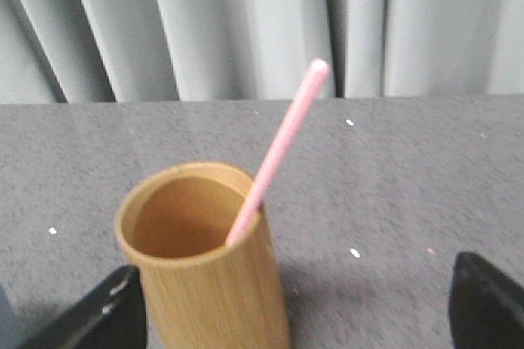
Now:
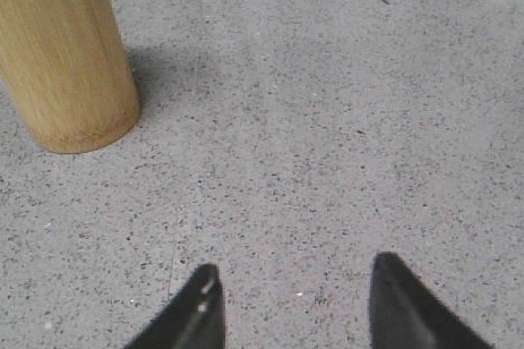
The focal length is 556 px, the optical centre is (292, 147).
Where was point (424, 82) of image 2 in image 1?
out of view
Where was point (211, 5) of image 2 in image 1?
[376, 207]
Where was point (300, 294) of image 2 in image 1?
out of view
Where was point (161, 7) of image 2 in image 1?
[323, 207]
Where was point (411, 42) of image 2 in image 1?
out of view
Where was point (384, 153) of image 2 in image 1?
out of view
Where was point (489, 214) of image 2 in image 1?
out of view
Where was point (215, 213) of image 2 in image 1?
out of view
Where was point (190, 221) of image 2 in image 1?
out of view
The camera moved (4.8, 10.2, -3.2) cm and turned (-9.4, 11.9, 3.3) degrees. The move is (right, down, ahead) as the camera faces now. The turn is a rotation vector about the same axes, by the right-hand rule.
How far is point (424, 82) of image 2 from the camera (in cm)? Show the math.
Same point in image 1: out of view, so can't triangulate
Estimated depth ≈ 43.0 cm
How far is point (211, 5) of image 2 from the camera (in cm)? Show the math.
Same point in image 1: (376, 207)
Lens distortion: small
With the camera's turn undone = (376, 207) rotated by (9.4, -11.9, -3.3) degrees = (260, 114)
Parallax in y = 114 - 5 = 109 px
Pixels from centre = 114 - 147 = -33 px
Depth = (focal length × move down - pixels from centre × move ahead) / parallax = (556 × 10.2 - (-33) × (-3.2)) / 109 = (5671.2 - 105.6) / 109 = 5565.6 / 109 = 51.1 cm
